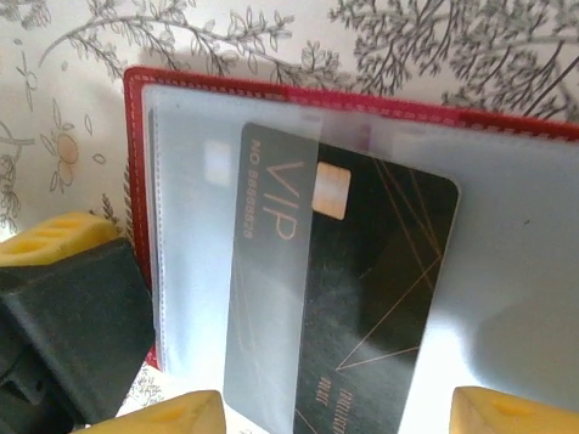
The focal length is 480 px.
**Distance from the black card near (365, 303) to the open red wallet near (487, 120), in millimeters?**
48

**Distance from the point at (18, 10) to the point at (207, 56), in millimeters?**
97

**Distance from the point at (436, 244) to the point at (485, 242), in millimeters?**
10

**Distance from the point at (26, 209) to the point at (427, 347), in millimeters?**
185

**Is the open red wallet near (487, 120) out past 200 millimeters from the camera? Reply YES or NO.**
NO

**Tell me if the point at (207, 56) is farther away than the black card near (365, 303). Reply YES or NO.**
YES

